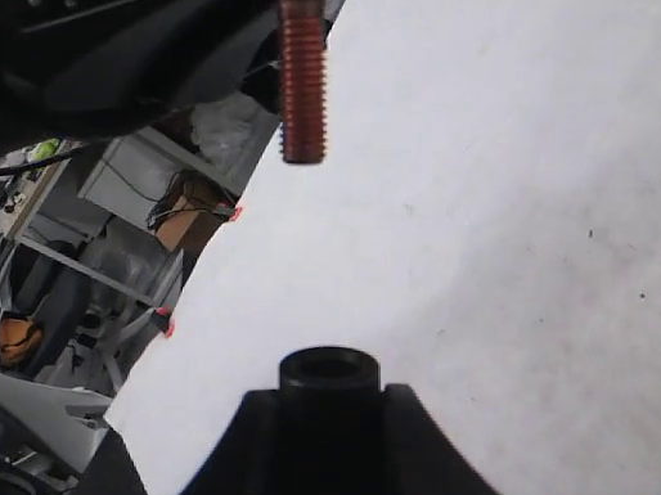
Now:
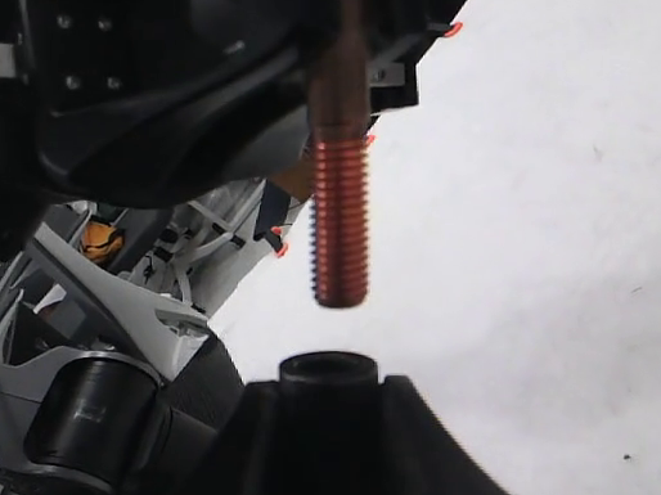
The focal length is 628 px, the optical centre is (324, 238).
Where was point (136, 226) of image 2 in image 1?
[55, 315]
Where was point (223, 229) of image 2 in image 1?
[147, 305]
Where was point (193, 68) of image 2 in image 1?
moved
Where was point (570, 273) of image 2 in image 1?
[393, 322]
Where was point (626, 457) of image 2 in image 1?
hidden
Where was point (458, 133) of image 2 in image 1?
[307, 199]
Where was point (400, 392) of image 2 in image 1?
on the gripper
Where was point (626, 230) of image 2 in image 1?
[432, 277]
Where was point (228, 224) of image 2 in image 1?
[151, 299]
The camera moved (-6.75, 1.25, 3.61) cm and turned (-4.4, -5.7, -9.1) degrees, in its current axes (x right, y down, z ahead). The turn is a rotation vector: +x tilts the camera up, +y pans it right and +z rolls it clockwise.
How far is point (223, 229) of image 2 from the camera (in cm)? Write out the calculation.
Same point in image 1: (147, 305)
Lens distortion: small
Corrected for the turn = (147, 305) rotated by (4.4, 5.7, 9.1) degrees = (209, 233)
Disparity in x = 209 - 223 = -14 px
Pixels from centre = 209 - 324 = -115 px
Depth = (focal length * move right - pixels from centre * move ahead) / disparity = (628 * (-6.75) - (-115) * 3.61) / (-14) = (-4239 - (-415.15)) / (-14) = -3823.85 / (-14) = 273.1 cm
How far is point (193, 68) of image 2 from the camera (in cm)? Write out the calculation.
Same point in image 1: it moved, so can't triangulate
Estimated depth ~ 11.0 cm
